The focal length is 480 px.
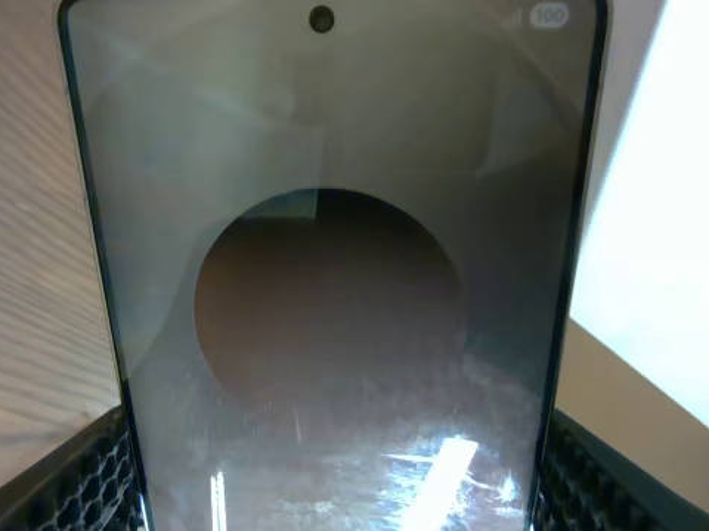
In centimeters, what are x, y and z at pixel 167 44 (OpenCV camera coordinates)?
(-2.8, -3.3, 7.2)

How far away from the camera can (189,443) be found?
0.093 m

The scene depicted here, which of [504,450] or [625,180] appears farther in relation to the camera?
[625,180]

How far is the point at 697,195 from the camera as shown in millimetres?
520

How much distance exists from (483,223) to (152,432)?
0.069 m

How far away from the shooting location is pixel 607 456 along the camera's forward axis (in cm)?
6.9

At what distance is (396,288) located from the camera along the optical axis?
0.083 meters

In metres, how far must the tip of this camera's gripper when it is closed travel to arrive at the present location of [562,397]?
1.000

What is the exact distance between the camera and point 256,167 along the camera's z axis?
77mm

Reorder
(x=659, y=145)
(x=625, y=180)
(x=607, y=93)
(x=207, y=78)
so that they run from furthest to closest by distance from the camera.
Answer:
1. (x=625, y=180)
2. (x=659, y=145)
3. (x=607, y=93)
4. (x=207, y=78)

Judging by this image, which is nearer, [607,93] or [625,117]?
[607,93]

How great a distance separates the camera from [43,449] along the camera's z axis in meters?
0.266

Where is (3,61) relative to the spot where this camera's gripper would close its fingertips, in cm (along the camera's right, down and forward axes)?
(-10.2, -9.4, 4.4)

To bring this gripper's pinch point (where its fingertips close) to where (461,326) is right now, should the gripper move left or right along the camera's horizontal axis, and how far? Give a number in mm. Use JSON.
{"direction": "right", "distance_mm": 21}

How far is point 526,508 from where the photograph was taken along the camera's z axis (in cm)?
8.8

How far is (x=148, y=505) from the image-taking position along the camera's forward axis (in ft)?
0.276

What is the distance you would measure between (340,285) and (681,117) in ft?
1.697

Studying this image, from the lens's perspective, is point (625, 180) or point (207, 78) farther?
point (625, 180)

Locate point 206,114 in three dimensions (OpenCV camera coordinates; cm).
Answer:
(-2.3, -2.4, 7.5)

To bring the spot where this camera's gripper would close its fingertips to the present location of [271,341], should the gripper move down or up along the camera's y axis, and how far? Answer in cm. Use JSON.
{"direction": "up", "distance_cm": 2.0}

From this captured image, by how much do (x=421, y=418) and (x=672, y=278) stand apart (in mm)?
711

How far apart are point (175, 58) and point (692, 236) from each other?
65.8 centimetres

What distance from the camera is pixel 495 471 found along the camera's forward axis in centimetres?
9.1

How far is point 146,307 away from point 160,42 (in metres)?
0.044

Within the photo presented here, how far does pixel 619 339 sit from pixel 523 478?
968 mm

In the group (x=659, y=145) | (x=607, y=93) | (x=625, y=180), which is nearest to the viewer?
(x=607, y=93)

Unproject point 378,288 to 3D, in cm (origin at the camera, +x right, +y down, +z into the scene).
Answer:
(0.4, 0.4, 8.3)
